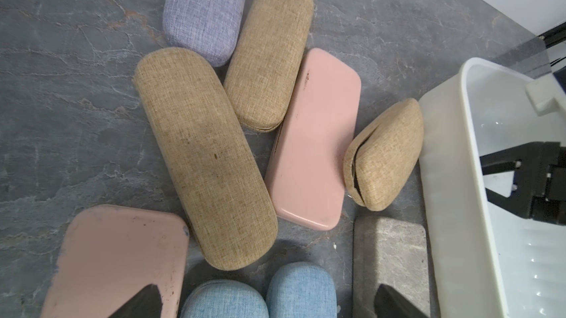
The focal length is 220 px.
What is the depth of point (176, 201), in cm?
17.9
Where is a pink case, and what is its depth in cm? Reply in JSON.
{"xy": [305, 181], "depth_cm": 18.9}
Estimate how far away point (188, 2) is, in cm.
17.4
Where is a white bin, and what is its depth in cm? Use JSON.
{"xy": [514, 265], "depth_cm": 32.3}
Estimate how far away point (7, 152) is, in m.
0.146
